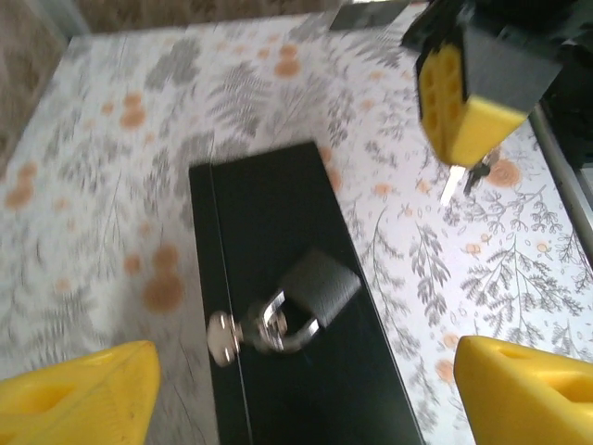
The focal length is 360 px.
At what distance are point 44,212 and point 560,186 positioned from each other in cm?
61.8

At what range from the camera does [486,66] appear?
178 mm

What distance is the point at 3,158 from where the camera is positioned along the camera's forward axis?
0.517 metres

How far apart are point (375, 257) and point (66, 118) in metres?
0.504

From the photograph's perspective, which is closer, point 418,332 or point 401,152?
point 418,332

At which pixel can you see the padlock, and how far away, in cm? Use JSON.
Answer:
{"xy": [315, 292], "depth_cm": 17.0}

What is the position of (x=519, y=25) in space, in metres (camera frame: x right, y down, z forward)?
(0.114, -0.103, 0.186)

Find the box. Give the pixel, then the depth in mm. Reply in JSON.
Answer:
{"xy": [269, 214], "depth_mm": 209}

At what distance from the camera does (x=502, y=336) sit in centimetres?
32.6

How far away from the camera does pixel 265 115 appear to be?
49.7 centimetres

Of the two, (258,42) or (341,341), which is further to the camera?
(258,42)

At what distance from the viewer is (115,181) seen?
469mm

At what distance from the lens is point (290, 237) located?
19.9 centimetres

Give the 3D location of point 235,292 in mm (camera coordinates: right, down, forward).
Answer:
(-33, 36, 185)

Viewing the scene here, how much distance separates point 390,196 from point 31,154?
50.3 centimetres

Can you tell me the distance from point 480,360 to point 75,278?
439mm

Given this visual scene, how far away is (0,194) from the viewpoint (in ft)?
1.577

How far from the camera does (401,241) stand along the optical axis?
1.256 ft

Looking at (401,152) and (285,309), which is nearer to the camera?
(285,309)
